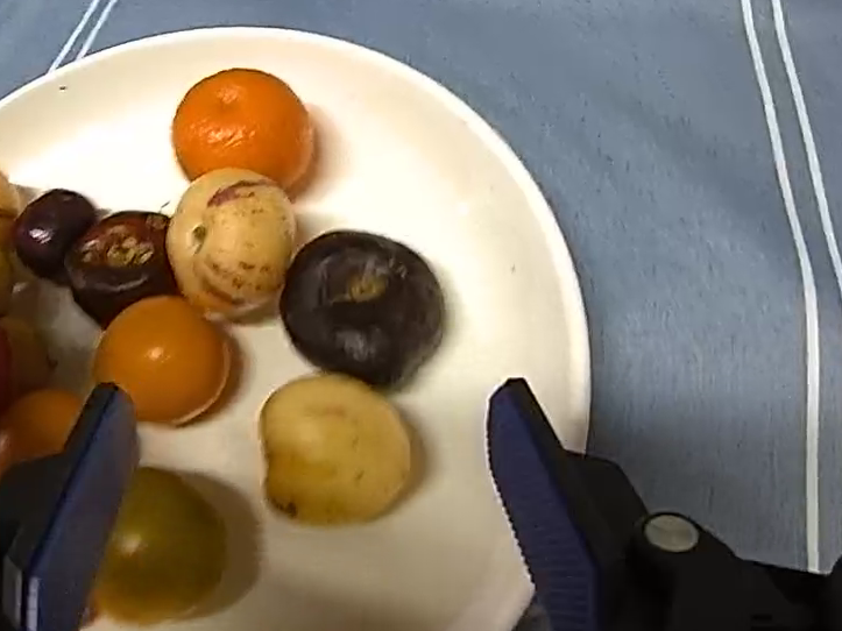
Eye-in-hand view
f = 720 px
Tell me if the pale yellow fruit at (334, 449) is wider than 2 centimeters.
yes
checking depth order, the plate at (443, 153) or the pale yellow fruit at (334, 449) nearer the camera?
the pale yellow fruit
